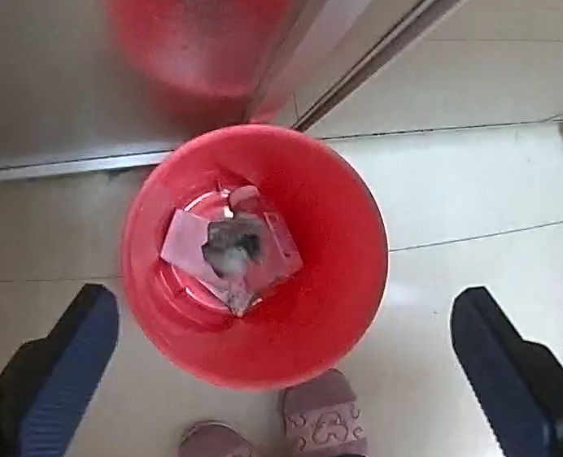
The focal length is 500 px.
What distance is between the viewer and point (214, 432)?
591 mm

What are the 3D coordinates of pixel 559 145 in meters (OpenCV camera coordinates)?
(0.453, -0.120, 0.712)

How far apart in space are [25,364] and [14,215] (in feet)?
1.826

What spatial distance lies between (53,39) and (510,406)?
0.242 m

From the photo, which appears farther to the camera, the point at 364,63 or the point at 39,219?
the point at 39,219

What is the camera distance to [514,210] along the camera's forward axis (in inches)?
27.42

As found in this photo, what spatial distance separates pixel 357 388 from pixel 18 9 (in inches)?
23.91

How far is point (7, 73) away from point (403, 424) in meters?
0.654

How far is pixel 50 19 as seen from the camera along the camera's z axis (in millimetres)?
194

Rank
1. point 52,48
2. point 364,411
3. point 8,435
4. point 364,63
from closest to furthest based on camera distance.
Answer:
point 8,435 → point 52,48 → point 364,63 → point 364,411

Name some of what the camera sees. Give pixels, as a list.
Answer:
- grey wad (229, 248)
- red bin (339, 325)

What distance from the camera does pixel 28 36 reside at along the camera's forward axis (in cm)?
20.6

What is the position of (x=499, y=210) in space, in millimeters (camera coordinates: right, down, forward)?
(324, -20, 690)

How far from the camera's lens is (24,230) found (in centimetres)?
56.5

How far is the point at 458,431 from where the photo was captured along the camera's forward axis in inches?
27.10

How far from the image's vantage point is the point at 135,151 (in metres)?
0.549

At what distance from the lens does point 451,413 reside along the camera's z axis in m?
0.684

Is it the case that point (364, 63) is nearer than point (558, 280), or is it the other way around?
point (364, 63)
